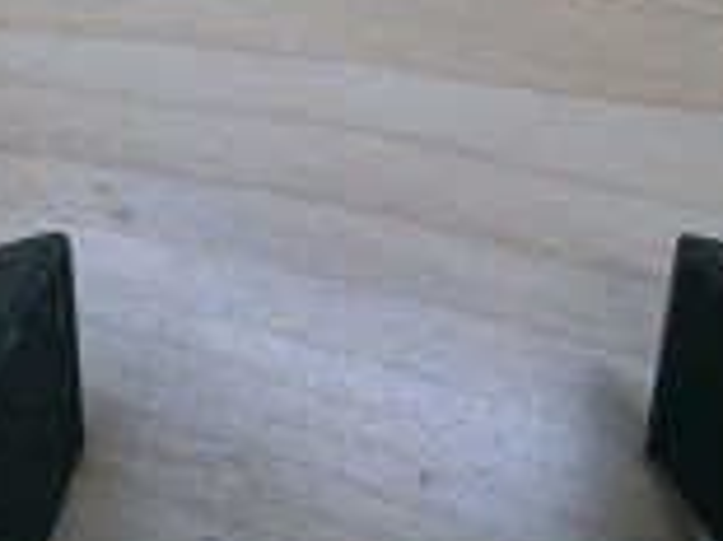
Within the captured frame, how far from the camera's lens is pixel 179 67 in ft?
0.42

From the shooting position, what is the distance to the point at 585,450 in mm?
106

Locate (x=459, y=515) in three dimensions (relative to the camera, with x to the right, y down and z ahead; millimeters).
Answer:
(9, 24, 102)

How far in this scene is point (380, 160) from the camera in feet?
0.40

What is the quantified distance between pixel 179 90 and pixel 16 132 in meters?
0.02

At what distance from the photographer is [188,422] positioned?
0.343ft

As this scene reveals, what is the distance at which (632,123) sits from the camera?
0.417 ft

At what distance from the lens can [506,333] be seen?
0.11 m

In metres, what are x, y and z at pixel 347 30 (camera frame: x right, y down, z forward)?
(-0.002, -0.031, 0.132)

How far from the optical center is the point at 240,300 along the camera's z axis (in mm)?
112

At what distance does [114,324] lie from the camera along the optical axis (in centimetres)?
10.9

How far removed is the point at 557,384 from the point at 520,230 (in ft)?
0.06

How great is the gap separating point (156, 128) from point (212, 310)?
26mm

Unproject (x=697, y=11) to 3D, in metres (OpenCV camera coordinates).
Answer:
(0.044, -0.034, 0.137)

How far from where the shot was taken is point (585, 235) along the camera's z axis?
0.12 meters

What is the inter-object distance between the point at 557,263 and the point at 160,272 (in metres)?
0.04

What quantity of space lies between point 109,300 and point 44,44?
0.04m

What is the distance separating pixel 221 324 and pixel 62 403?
0.03m
